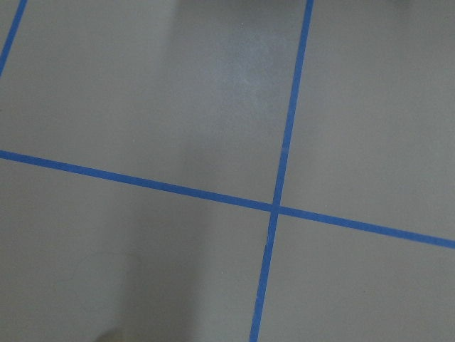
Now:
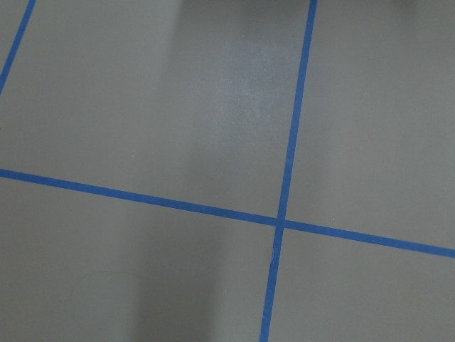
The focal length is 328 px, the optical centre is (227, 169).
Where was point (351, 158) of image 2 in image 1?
[344, 147]
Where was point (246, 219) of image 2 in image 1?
[242, 205]
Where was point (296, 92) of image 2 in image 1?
[293, 82]
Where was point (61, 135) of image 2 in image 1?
[60, 119]
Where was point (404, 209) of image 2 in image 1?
[393, 197]
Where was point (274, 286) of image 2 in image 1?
[267, 268]
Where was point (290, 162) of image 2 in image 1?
[285, 150]
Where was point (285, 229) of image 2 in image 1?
[279, 215]
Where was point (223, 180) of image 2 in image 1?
[220, 166]
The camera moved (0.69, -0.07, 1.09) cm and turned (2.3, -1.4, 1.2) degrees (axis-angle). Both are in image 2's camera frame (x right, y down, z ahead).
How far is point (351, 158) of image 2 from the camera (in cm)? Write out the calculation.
Same point in image 1: (344, 147)
Lens distortion: small
Without the rotation = (344, 147) rotated by (-2.3, 1.4, -1.2) degrees = (353, 158)
Shift in x = 353 - 351 = 2 px, too small to triangulate
Estimated depth ≈ 42.3 cm
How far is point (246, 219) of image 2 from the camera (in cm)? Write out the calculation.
Same point in image 1: (242, 205)
Lens distortion: small
Without the rotation = (242, 205) rotated by (-2.3, 1.4, -1.2) degrees = (251, 218)
Shift in x = 251 - 246 = 5 px, too small to triangulate
Estimated depth ≈ 40.6 cm
